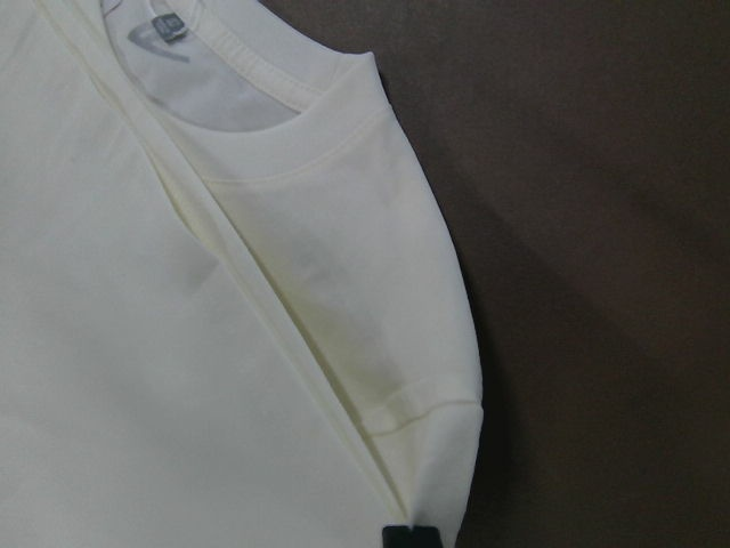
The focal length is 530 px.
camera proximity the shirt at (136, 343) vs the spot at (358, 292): the spot at (358, 292)
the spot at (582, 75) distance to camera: 183 mm
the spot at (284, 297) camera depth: 211 mm
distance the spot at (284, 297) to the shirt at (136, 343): 74 mm
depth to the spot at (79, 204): 245 mm
